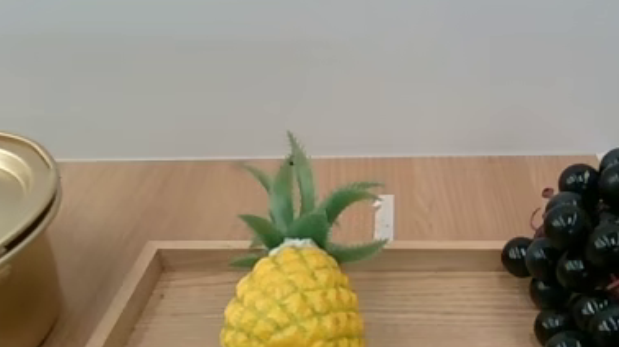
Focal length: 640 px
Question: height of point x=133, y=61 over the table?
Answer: Approx. 7.6 cm

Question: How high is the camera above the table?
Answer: Approx. 21.8 cm

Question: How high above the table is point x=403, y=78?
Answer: Approx. 6.1 cm

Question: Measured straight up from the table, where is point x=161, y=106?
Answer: Approx. 4.3 cm

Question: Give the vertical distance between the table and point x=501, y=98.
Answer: Approx. 4.4 cm

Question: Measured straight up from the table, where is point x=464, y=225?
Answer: Approx. 0.0 cm

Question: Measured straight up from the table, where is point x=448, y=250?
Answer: Approx. 2.3 cm

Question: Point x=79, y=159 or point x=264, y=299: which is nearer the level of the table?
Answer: Point x=79, y=159

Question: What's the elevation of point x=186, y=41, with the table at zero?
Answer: Approx. 9.0 cm

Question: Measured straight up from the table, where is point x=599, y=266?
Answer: Approx. 5.9 cm

